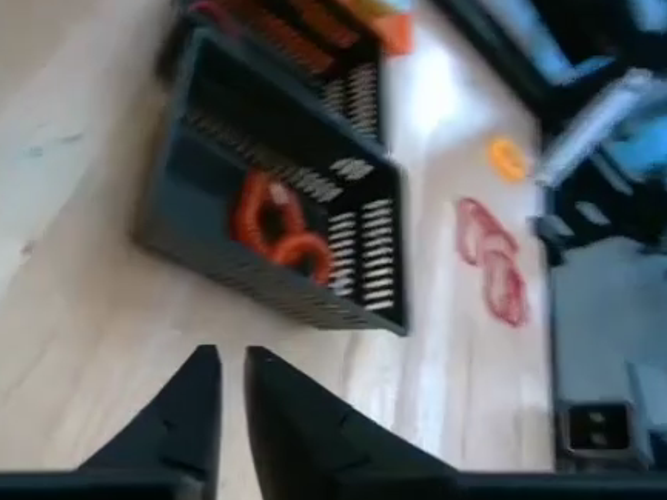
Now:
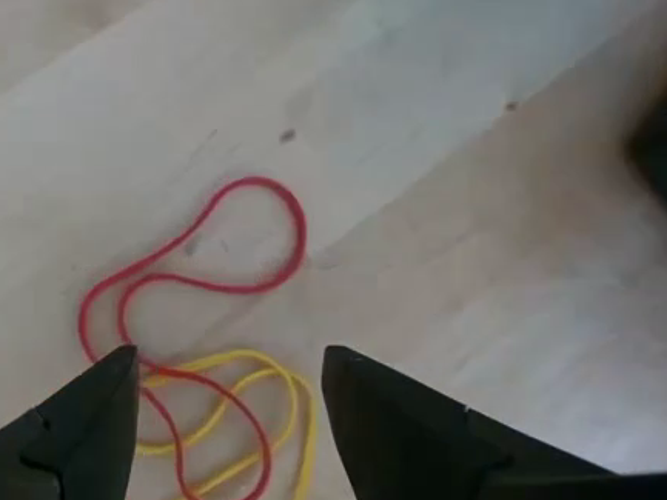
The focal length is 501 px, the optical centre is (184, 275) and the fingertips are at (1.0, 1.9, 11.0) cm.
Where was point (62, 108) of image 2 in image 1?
out of view
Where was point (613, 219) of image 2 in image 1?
[150, 289]
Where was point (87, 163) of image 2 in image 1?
out of view
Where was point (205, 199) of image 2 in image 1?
out of view
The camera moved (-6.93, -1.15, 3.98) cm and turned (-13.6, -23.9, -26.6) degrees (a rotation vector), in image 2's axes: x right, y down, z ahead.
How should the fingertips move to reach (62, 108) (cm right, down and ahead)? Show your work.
Same point in image 1: out of view, so can't triangulate
Estimated depth: about 14.2 cm
Right of the camera = (x - centre x) * depth / focal length = (62 - 184) * 14.2 / 501 = -3.5 cm
Down from the camera = (y - centre y) * depth / focal length = (108 - 275) * 14.2 / 501 = -4.7 cm
From the fingertips = (right, down, depth) - fingertips = (-3.5, -4.7, 14.2) - (1.0, 1.9, 11.0) = (-4.5, -6.6, 3.2) cm
If I closed now, would that point be between the fingertips? no
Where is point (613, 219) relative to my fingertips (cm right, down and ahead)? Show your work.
Same point in image 1: (150, 289)
Lens distortion: small
Without the rotation = (150, 289) rotated by (13.6, 23.9, 26.6) degrees = (388, 202)
Disparity in x = 388 - 613 = -225 px
Pixels from centre = 388 - 184 = 204 px
Depth = (focal length * move right - pixels from centre * move ahead) / disparity = (501 * (-6.93) - 204 * 3.98) / (-225) = (-3471.93 - 811.92) / (-225) = -4283.85 / (-225) = 19.0 cm
Right of the camera: about 16.5 cm
Down from the camera: about -2.2 cm
From the fingertips = (right, down, depth) - fingertips = (16.5, -2.2, 19.0) - (1.0, 1.9, 11.0) = (15.5, -4.1, 8.0) cm
If I closed now, would that point be between the fingertips? no
